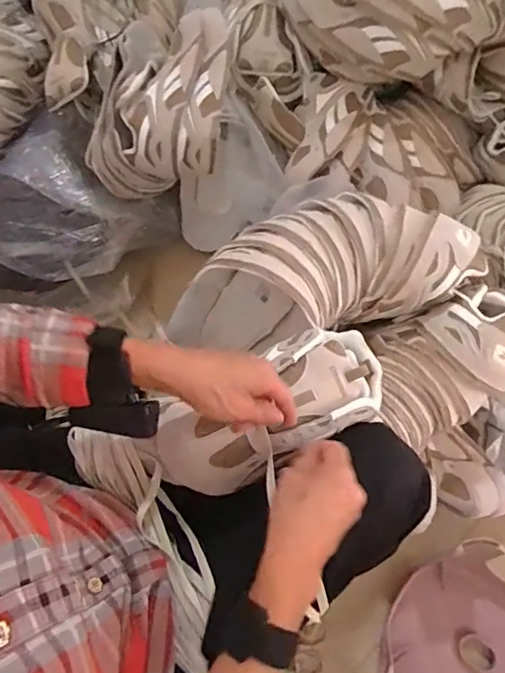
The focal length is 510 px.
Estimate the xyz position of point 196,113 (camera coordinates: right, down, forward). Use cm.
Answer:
(-8.3, -33.2, 76.1)

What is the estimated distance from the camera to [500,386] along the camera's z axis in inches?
25.33

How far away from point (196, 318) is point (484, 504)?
19.67 inches

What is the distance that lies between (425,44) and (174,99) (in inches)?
15.41

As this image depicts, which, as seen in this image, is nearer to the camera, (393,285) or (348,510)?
(348,510)

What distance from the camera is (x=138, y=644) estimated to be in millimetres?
408

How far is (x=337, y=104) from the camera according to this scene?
0.872 m

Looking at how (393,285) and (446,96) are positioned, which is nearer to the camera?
(393,285)

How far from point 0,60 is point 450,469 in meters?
0.994

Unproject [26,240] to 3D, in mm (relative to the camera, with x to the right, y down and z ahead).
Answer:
(-386, -164, 873)

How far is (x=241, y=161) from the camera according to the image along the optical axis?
0.929 metres

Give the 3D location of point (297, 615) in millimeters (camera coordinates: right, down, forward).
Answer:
(33, 204, 375)

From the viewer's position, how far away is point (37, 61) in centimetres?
90.5

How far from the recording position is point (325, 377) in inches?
20.18

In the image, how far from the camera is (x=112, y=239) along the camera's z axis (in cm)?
89.4

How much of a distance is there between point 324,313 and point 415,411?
170 millimetres

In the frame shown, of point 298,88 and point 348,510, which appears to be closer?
point 348,510

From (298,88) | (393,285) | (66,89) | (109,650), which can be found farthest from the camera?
(298,88)

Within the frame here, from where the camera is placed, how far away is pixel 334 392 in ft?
1.673

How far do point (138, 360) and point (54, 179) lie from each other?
2.030ft

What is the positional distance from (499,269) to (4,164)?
0.854m

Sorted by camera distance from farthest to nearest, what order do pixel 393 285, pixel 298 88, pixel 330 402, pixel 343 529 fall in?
pixel 298 88 → pixel 393 285 → pixel 330 402 → pixel 343 529

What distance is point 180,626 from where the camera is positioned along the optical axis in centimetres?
44.4
